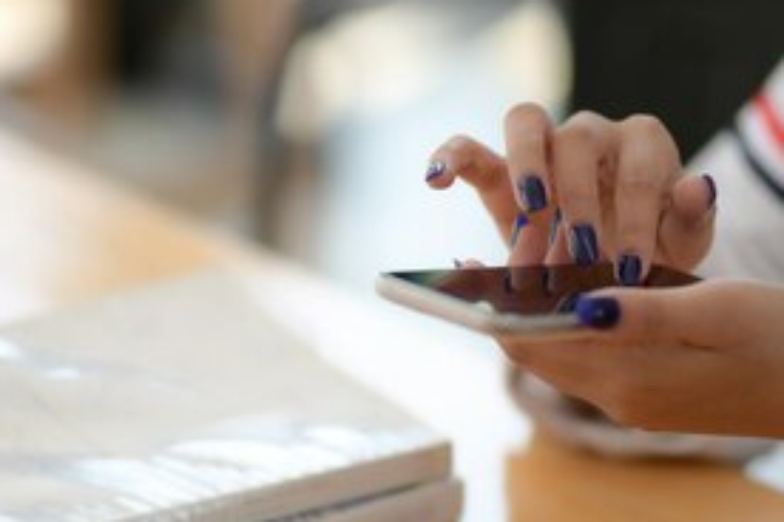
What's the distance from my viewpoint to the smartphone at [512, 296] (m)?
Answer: About 1.24 meters
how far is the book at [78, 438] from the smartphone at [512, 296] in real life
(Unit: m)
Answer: About 0.24 meters
